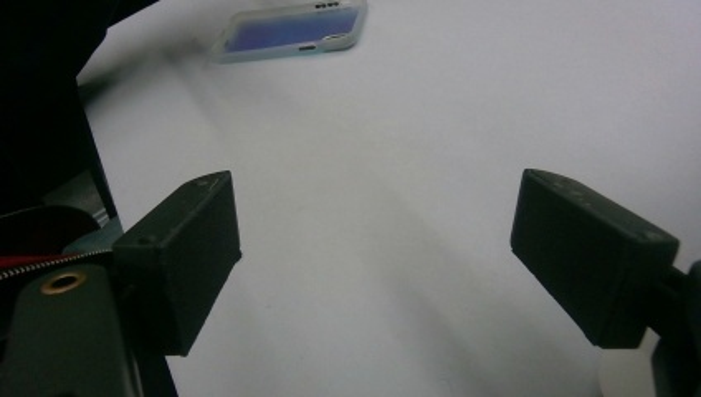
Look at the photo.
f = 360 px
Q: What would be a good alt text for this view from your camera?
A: Two dark gripper jaws above a mostly bare white surface, with a bluish phone-like object near the top.
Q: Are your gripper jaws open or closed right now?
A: Open, with nothing between them
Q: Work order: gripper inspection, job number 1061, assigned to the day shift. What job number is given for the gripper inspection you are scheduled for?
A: The gripper inspection is job number 1061.
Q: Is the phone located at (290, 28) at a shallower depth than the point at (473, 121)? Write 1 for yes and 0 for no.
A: 0
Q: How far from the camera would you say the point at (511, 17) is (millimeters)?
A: About 277 mm from the camera.
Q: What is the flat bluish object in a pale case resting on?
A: On a white surface
